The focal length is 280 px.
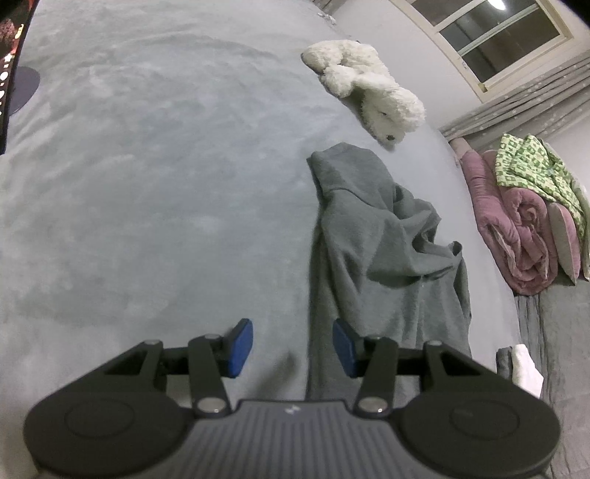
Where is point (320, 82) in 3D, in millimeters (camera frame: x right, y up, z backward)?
(53, 323, -428)

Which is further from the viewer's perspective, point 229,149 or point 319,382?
point 229,149

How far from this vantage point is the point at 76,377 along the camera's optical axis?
9.8 centimetres

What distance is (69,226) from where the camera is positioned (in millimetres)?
121

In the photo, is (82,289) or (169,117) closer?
(82,289)

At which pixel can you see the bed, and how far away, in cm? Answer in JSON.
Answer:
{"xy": [147, 184], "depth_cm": 16.4}

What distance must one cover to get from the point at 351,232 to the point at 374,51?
0.528 meters

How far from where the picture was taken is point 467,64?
1.549 metres

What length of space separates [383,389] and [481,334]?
0.568 m

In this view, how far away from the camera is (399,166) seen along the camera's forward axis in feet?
1.605

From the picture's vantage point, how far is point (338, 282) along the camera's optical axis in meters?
0.214

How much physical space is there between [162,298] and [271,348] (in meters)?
0.079

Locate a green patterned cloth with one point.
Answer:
[531, 170]

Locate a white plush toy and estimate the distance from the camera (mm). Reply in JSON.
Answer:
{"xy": [364, 88], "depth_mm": 413}

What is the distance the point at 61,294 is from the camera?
0.354 feet

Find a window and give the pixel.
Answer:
[490,33]

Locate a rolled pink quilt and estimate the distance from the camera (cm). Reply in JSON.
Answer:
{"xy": [516, 228], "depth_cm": 76.5}

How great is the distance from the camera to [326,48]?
0.429 m

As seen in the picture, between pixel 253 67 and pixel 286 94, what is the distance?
2.38 inches

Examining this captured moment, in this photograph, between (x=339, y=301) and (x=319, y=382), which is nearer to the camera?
(x=319, y=382)

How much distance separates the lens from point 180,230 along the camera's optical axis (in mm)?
168

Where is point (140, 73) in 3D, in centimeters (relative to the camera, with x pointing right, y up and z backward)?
(-14.4, 17.6, -18.8)

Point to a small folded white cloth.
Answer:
(525, 368)
